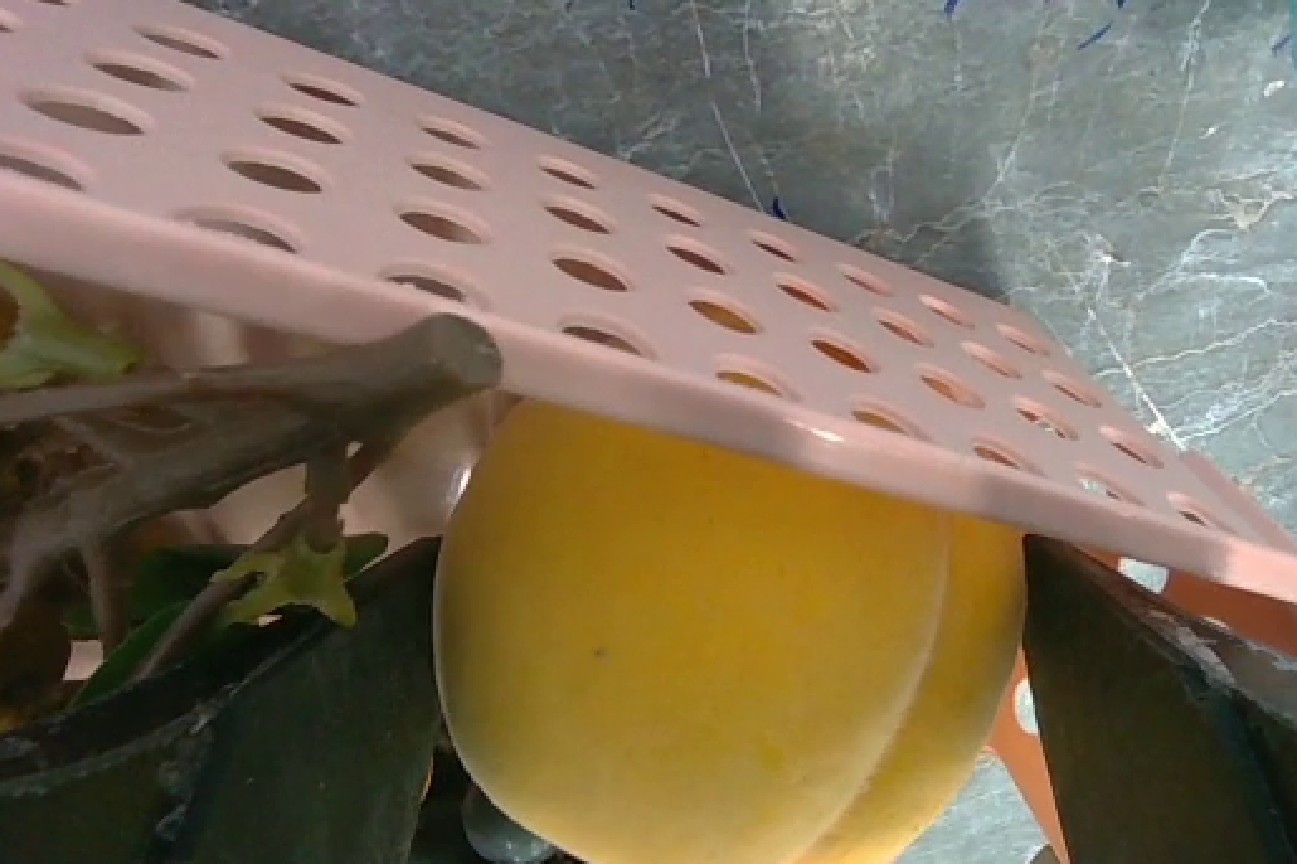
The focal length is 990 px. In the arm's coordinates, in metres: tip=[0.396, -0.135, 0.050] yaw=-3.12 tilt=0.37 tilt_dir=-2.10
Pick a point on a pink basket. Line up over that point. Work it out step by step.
Pink basket: at (142, 147)
Spot straight below the gripper: (732, 548)
Gap right in the picture ≈ -0.051 m
Gap up in the picture ≈ 0.074 m
Picture right, in the arm's axes = (cos(yaw), sin(yaw)) = (cos(-3.12), sin(-3.12)) = (-1.000, -0.022)
Picture up, in the arm's axes = (-sin(yaw), cos(yaw)) = (0.022, -1.000)
Move = gap right * picture right + gap up * picture up = -0.051 * (-1.000, -0.022) + 0.074 * (0.022, -1.000) = (0.053, -0.073) m
Target = tip + move = (0.396, -0.135) + (0.053, -0.073) = (0.449, -0.208) m
Distance to move = sqrt(0.053^2 + (-0.073)^2) = 0.090 m
Lined up before the move (within 0.02 m)? 0.090 >= 0.02, so no
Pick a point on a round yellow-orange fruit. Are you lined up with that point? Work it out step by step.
Round yellow-orange fruit: at (724, 668)
Spot straight below the gripper: (732, 548)
Gap right in the picture ≈ -0.010 m
Gap up in the picture ≈ 0.021 m (as if seen from straight overhead; perspective puts the point's pixel below the landing spot)
Picture right, in the arm's axes = (cos(yaw), sin(yaw)) = (cos(-3.12), sin(-3.12)) = (-1.000, -0.022)
Picture up, in the arm's axes = (-sin(yaw), cos(yaw)) = (0.022, -1.000)
Move = gap right * picture right + gap up * picture up = -0.010 * (-1.000, -0.022) + 0.021 * (0.022, -1.000) = (0.010, -0.021) m
Target = tip + move = (0.396, -0.135) + (0.010, -0.021) = (0.406, -0.156) m
Distance to move = sqrt(0.010^2 + (-0.021)^2) = 0.023 m
Lined up (within 0.02 m)? 0.023 >= 0.02, so no
